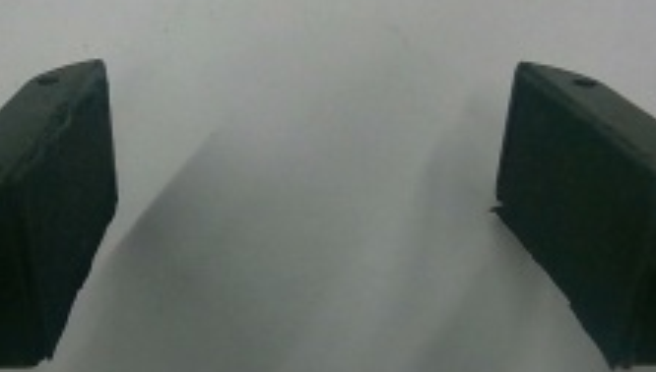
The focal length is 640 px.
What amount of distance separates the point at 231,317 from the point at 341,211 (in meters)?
0.025

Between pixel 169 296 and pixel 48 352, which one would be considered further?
pixel 169 296

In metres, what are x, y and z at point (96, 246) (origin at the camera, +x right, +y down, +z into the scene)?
(-0.033, 0.009, 0.090)

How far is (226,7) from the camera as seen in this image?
0.126m

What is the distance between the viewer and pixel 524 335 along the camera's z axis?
103 millimetres

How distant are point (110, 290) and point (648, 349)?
0.078 m

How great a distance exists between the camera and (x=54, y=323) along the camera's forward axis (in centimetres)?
7.6

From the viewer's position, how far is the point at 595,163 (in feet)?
0.270

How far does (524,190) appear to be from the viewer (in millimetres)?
98

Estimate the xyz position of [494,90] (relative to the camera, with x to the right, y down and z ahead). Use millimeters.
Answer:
(30, -18, 118)

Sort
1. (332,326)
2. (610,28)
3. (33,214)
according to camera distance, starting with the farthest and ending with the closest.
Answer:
(610,28) > (332,326) > (33,214)

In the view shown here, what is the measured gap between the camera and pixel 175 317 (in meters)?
0.104

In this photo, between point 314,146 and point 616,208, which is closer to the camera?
point 616,208

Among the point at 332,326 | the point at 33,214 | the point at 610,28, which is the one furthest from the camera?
the point at 610,28

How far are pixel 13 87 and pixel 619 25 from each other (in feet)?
0.382

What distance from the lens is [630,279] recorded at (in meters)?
0.078

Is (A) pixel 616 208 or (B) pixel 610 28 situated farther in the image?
(B) pixel 610 28

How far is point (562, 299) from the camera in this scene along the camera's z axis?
0.105 metres

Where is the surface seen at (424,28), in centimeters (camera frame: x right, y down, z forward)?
(1.8, -3.1, 12.3)

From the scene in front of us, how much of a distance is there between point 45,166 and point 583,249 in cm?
6.7

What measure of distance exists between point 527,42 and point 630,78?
19 mm

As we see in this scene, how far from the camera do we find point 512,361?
0.102m
